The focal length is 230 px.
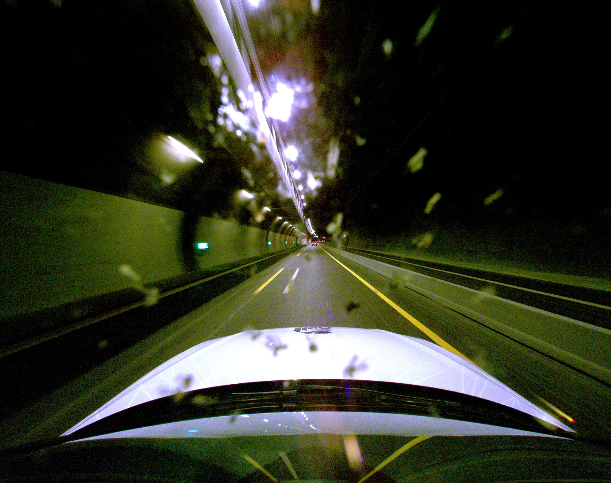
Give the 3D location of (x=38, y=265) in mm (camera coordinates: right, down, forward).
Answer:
(-6337, 579, 5336)

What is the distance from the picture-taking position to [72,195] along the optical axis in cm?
594

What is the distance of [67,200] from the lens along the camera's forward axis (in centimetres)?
587

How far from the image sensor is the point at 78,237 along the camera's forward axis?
6.28 m

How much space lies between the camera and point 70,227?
606 cm

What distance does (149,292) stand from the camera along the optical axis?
6887 mm

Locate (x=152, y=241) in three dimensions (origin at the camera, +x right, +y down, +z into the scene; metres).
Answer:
(-6.31, 0.04, 9.17)

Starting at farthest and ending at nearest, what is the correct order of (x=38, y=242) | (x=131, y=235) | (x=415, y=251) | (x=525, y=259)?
1. (x=415, y=251)
2. (x=525, y=259)
3. (x=131, y=235)
4. (x=38, y=242)

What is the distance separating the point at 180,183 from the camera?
9.81 m

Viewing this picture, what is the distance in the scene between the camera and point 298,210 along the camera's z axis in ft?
91.4

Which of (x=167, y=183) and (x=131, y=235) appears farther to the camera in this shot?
(x=167, y=183)

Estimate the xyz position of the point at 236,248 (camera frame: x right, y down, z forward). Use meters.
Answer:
(-6.17, 0.69, 19.28)

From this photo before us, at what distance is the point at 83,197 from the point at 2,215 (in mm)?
1636

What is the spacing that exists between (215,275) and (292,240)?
57.2 m

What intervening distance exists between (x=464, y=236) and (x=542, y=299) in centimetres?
1124

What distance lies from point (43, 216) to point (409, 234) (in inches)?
1013

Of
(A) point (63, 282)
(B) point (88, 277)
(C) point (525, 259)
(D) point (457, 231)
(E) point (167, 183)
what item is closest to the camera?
(A) point (63, 282)

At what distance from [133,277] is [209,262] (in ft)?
19.3

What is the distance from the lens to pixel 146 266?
28.7 feet

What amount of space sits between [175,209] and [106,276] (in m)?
4.15

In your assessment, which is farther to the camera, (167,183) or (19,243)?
(167,183)

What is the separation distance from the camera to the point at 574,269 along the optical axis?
8.99 metres

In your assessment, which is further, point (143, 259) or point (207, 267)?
point (207, 267)
